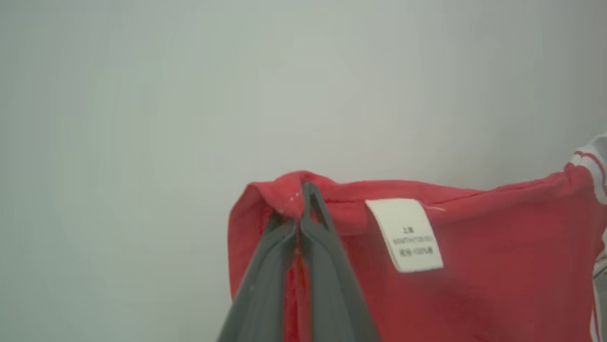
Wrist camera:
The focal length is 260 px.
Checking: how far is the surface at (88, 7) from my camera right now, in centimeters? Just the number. 25.3
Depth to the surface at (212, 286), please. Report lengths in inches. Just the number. 13.4
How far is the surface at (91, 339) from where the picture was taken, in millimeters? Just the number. 285
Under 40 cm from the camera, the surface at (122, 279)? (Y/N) Y
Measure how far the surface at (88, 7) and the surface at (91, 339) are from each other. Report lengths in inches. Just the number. 14.8
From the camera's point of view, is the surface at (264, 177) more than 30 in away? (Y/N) N
